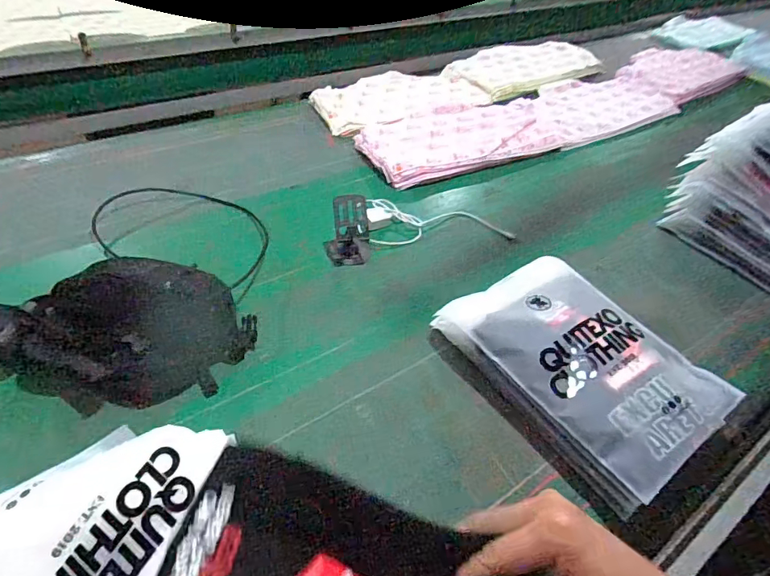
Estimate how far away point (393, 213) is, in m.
0.927
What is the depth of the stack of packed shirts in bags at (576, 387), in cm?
68.5
